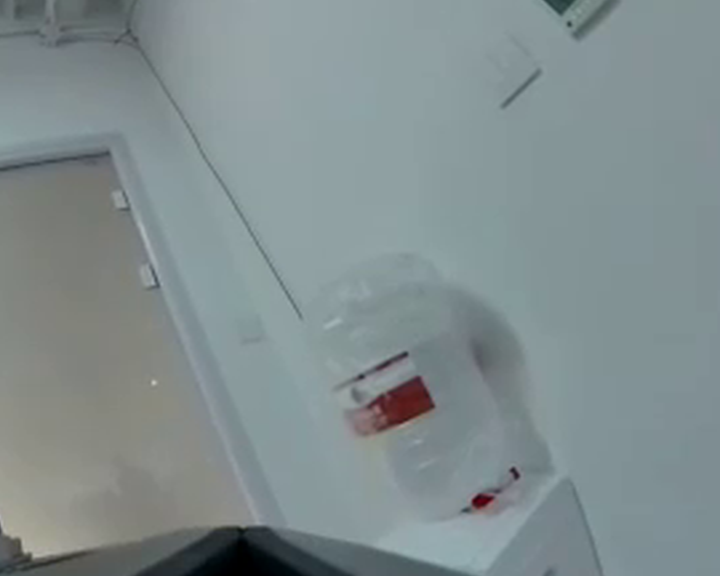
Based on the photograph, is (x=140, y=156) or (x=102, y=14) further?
(x=102, y=14)

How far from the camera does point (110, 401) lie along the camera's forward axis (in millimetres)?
925

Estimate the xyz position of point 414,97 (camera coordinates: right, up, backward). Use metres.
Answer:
(0.110, 0.347, -0.734)

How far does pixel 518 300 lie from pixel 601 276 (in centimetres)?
14.1

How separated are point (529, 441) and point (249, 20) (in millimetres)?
1189

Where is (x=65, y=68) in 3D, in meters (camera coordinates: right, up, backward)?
(-1.191, 1.010, -1.329)

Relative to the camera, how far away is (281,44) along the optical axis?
0.924 meters

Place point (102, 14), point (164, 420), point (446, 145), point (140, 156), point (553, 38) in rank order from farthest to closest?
point (102, 14) → point (140, 156) → point (164, 420) → point (446, 145) → point (553, 38)

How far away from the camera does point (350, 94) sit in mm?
829

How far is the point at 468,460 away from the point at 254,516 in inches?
27.79

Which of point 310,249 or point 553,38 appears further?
point 310,249

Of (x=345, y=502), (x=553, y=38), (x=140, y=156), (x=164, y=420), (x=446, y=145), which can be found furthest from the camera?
(x=140, y=156)

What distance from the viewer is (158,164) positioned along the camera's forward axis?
1.307m

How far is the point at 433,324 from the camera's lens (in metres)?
0.638

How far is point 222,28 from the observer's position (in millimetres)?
1072

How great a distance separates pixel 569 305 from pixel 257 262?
2.763 feet

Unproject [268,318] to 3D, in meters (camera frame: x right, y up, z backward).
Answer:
(-0.278, -0.093, -1.210)

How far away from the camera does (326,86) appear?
0.868 metres

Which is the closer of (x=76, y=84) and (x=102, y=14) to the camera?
(x=76, y=84)

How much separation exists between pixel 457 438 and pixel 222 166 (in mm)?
1073

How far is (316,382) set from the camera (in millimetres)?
1111

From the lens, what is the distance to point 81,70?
53.45 inches

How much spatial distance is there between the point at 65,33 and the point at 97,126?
673 mm
